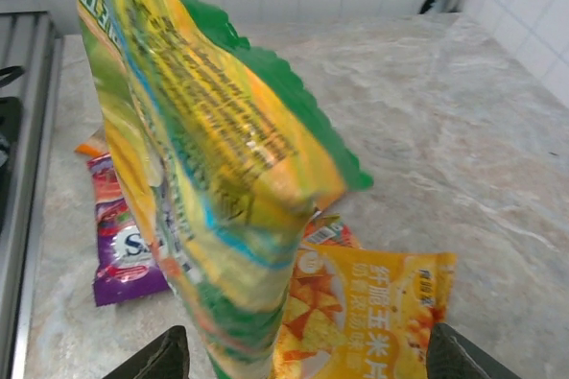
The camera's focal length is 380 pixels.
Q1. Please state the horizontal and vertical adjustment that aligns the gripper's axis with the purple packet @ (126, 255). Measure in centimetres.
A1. 15.2 to the left, 10.2 down

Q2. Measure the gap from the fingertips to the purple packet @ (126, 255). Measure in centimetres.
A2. 26.7

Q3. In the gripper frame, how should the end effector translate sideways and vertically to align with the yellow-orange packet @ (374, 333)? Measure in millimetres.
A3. 51 to the right, 132 down

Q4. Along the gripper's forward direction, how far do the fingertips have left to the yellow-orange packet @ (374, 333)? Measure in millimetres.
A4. 139

